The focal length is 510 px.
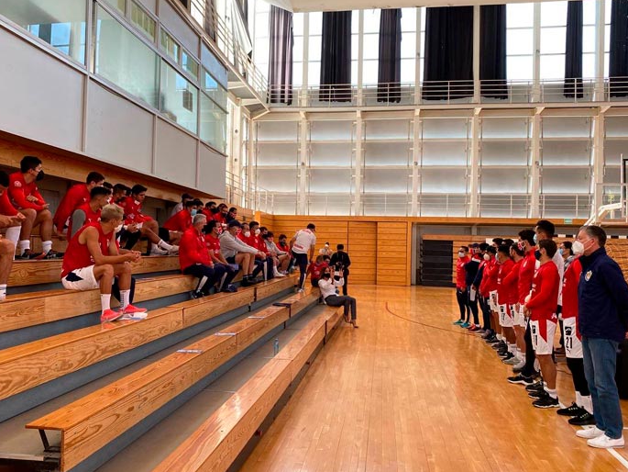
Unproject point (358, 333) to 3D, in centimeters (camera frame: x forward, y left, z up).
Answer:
(827, -72, -158)

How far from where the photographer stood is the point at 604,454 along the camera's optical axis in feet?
11.6

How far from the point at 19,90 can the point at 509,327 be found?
6.05 meters

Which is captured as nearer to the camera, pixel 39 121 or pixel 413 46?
pixel 39 121

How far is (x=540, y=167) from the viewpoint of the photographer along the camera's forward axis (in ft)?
62.3

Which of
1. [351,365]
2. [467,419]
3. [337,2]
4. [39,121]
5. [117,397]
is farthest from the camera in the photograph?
[337,2]

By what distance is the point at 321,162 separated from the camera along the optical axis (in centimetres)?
2032

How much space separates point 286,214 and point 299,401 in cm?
1562

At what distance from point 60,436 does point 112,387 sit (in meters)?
0.53

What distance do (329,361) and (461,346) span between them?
221cm

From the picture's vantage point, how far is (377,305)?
1229 cm

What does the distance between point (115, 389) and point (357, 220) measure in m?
16.7

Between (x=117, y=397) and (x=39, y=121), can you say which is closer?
(x=117, y=397)

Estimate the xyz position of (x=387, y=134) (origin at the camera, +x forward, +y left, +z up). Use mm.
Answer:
(20110, -2861, 3967)

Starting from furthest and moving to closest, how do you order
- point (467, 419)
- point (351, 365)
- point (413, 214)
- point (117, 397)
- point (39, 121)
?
1. point (413, 214)
2. point (351, 365)
3. point (39, 121)
4. point (467, 419)
5. point (117, 397)

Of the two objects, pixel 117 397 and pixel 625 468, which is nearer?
pixel 117 397

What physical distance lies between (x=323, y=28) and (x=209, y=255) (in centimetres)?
1628

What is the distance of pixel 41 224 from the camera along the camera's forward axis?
474 centimetres

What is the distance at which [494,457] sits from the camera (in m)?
3.41

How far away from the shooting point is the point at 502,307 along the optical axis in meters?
6.52

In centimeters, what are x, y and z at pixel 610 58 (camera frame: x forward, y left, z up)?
(1900, -1074, 645)

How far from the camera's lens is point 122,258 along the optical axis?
3.85 meters

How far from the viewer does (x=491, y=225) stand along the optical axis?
18970mm
